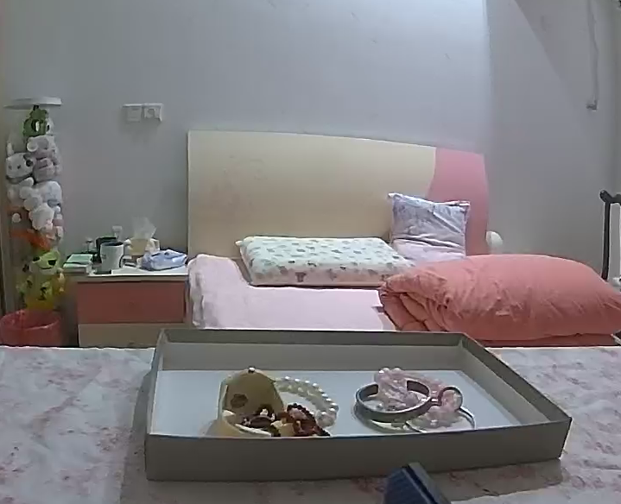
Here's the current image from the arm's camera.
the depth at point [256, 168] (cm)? Estimated at 232.6 cm.
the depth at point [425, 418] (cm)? Estimated at 42.5 cm.
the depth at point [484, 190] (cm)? Estimated at 261.6 cm.
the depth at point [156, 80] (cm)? Estimated at 221.0 cm.
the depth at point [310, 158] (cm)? Estimated at 238.2 cm.
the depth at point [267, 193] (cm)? Estimated at 234.8 cm.
